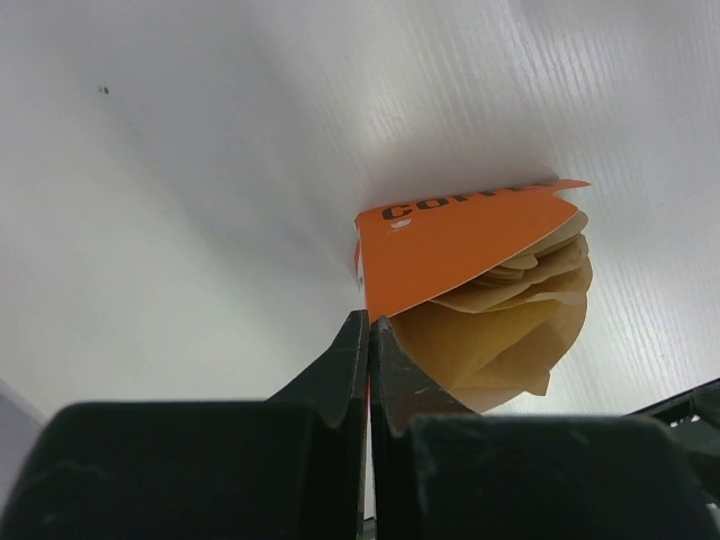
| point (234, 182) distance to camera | 25.0 centimeters |
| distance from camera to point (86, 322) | 28.3 centimeters |
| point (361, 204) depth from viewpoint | 26.0 centimeters |
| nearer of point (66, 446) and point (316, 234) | point (66, 446) |
